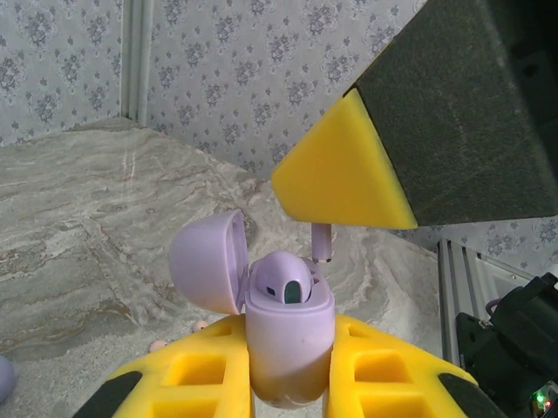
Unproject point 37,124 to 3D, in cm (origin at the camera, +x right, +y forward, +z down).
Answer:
(-43.5, 60.0, -15.2)

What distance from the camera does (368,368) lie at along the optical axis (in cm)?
6.9

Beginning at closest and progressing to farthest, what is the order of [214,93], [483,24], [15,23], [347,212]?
1. [483,24]
2. [347,212]
3. [15,23]
4. [214,93]

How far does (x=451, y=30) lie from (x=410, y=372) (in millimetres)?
64

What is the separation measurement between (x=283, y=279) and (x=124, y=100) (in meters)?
0.822

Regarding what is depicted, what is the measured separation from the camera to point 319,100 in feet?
2.131

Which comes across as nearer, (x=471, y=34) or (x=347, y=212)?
(x=471, y=34)

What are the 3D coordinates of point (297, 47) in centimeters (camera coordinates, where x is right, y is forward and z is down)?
(2.6, 62.3, -29.7)

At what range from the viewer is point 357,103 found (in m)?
0.076

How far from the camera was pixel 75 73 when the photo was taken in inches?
24.77

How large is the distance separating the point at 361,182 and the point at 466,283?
1.903 ft

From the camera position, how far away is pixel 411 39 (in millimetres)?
69

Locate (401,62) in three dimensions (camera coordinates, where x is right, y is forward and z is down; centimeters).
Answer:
(2.5, 7.1, -3.1)

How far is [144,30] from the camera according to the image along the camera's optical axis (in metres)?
0.698

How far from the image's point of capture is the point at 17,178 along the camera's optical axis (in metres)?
0.476

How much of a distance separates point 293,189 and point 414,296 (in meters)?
0.467

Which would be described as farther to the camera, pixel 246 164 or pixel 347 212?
pixel 246 164

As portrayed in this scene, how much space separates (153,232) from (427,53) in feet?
1.474

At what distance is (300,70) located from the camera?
0.638 meters

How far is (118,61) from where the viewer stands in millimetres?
710

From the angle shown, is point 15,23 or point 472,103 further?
point 15,23

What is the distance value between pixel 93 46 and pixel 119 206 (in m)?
0.365

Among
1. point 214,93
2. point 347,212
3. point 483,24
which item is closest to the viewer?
point 483,24
